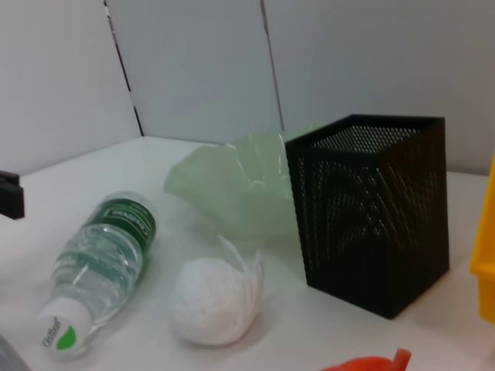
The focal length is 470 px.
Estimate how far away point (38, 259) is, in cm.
47.8
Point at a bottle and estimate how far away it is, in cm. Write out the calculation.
Position in the image: (98, 266)
Edges: (60, 254), (129, 295)
Size in the image = sqrt((129 - 60)^2 + (295 - 254)^2) = 80 px
Actual size: about 5.8 cm
Distance = focal length * actual size / size in the image = 470 * 5.8 / 80 = 34.1 cm
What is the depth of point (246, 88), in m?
0.677
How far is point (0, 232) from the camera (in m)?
0.575
